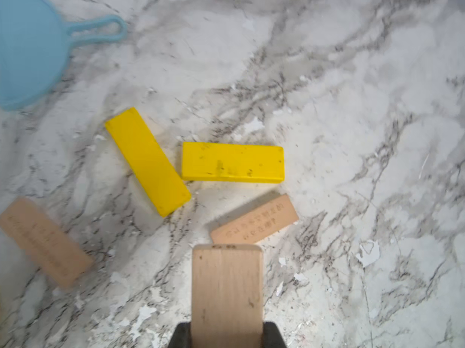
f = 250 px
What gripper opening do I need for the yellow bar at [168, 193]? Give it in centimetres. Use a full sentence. The width of the yellow bar at [168, 193] is 2.8 centimetres.
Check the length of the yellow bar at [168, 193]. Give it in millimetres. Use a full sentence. The maximum extent of the yellow bar at [168, 193] is roughly 91 millimetres.
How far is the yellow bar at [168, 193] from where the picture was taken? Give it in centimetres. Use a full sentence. Relative to the camera, the yellow bar at [168, 193] sits at a depth of 20.9 centimetres.
